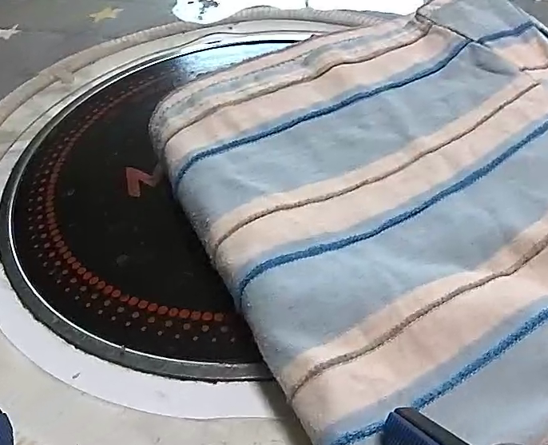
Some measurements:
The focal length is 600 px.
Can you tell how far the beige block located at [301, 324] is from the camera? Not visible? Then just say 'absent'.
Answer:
absent
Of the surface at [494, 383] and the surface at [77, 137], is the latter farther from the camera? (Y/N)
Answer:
Y
